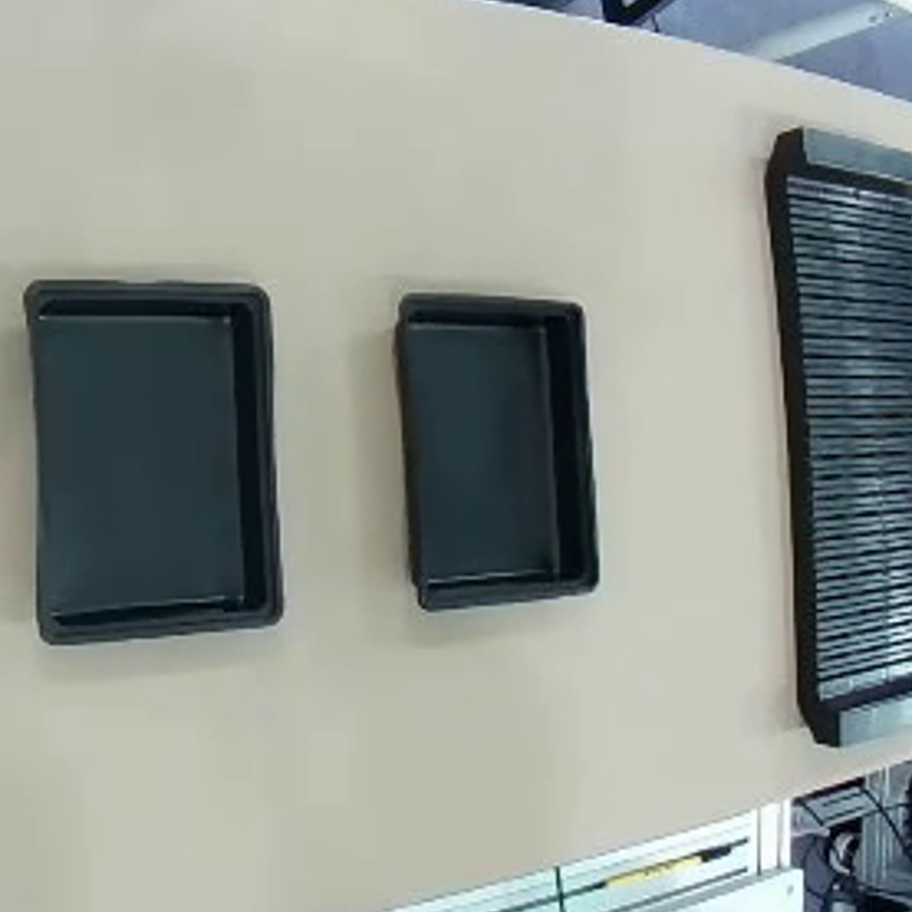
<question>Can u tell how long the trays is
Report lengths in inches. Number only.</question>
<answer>7.5</answer>
